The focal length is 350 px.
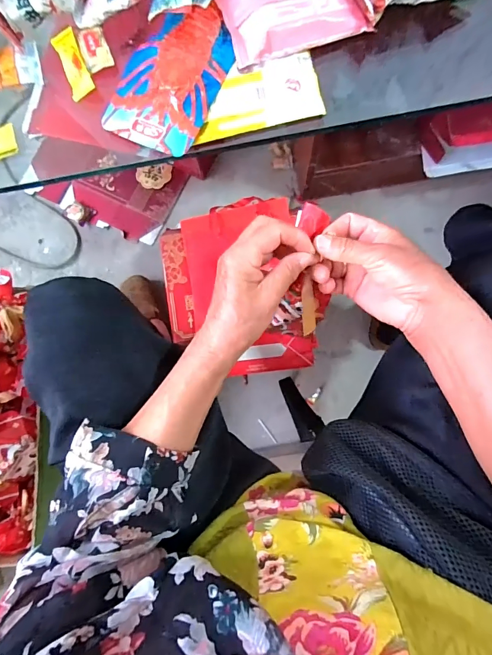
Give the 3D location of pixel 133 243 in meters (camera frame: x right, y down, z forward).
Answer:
(-0.270, -0.201, 0.848)

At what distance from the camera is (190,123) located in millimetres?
346

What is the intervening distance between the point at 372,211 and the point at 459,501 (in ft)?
2.336

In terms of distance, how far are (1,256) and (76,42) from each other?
0.666m

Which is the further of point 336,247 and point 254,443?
point 254,443

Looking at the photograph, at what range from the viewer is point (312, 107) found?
0.345m

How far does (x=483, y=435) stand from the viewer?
0.280m

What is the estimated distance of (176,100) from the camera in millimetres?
347

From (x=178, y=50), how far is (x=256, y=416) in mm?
649

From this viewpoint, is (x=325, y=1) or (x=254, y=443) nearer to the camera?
(x=325, y=1)

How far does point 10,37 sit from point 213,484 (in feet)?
1.656

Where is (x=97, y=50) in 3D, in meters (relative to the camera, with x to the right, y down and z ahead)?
(-0.152, -0.285, 0.364)

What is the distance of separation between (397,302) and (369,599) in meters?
0.219

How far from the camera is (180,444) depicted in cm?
30.2

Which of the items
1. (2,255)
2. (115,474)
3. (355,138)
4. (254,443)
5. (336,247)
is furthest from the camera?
(2,255)

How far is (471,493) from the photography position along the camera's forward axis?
1.012 ft

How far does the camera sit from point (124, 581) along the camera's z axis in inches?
10.20

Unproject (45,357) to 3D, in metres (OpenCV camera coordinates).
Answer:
(-0.179, 0.027, 0.317)

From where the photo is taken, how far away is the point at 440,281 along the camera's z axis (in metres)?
0.279

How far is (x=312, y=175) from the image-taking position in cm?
72.0

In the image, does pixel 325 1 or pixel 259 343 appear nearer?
pixel 325 1

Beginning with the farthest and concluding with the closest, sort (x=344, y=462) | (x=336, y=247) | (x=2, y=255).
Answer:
(x=2, y=255) → (x=344, y=462) → (x=336, y=247)

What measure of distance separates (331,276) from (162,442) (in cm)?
21.9
